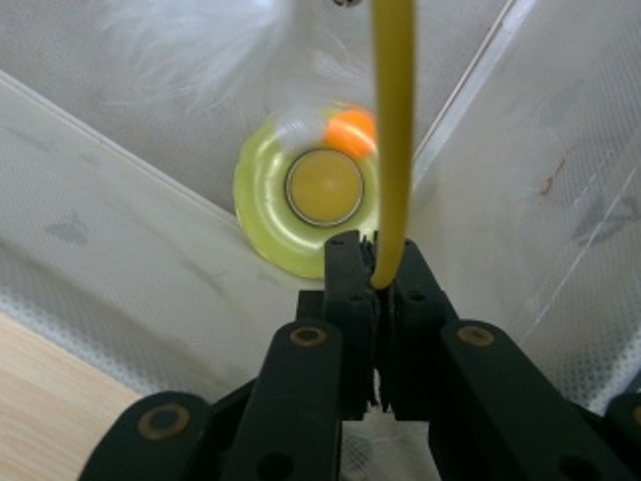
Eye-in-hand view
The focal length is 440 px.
Operator: please estimate depth for the point at 475,205
Report lengths in centimetres. Roughly is fine. Reply in plain English.
Robot: 17 centimetres from the camera.
Operator: Depth to the point at 83,403, please. Report lengths in centimetres. Roughly is fine. Reply in plain English.
Robot: That's 28 centimetres.
Operator: Tell which is farther away: the point at 457,347 or the point at 177,47. Reply in plain English.
Robot: The point at 177,47 sits farther back.
Operator: camera to the point at 1,29 distance pls
Report lengths in centimetres. Roughly is fine. Reply in plain English.
Robot: The depth is 24 centimetres.
Operator: what depth is the point at 199,37 at
Report lengths in centimetres. Roughly is fine. Reply in plain English.
Robot: 25 centimetres from the camera.
